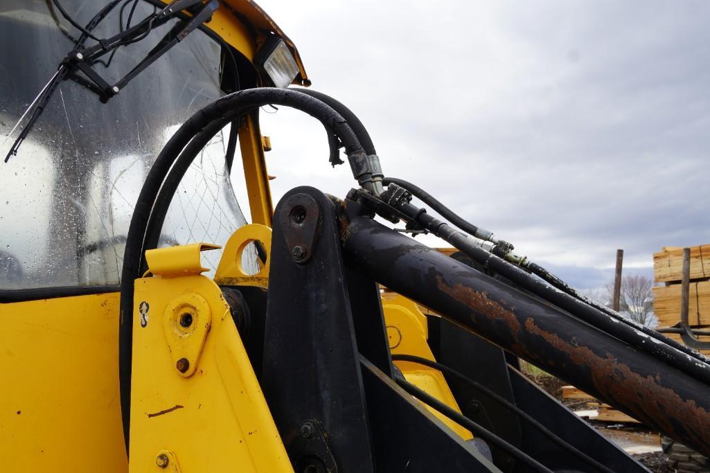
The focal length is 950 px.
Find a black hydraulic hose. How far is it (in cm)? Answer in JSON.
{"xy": [158, 175], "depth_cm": 201.8}
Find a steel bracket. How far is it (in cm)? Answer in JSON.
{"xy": [187, 331], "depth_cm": 177.5}
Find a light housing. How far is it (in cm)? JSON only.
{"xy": [278, 62], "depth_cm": 290.1}
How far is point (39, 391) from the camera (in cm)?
190.5
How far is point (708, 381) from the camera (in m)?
1.524
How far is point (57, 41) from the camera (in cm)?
221.1
